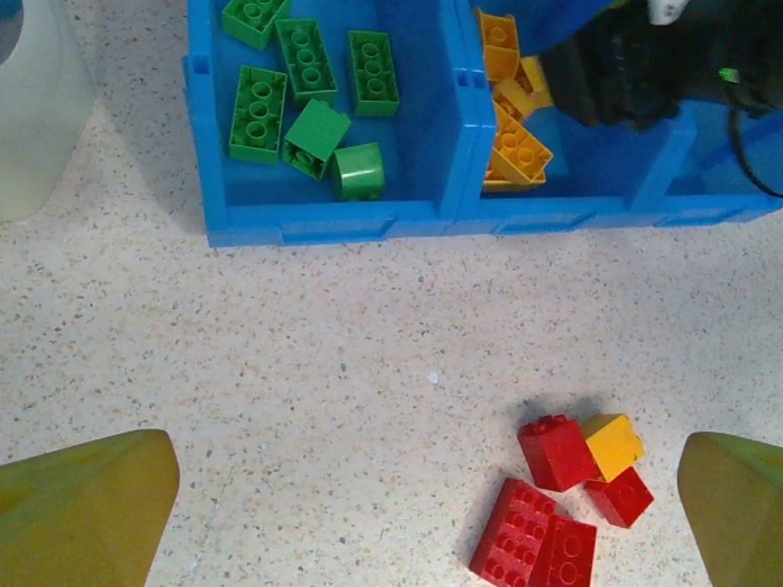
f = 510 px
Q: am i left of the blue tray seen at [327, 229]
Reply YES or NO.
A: NO
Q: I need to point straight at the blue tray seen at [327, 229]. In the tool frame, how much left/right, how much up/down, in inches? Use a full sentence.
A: In the gripper's own frame, pointing the fingers straight at the blue tray seen at [327, 229] calls for a shift of 2.4 inches left and 1.9 inches down.
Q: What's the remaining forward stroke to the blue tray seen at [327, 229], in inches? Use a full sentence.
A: The along-axis distance from the fingertips to the blue tray seen at [327, 229] works out to 8.9 inches.
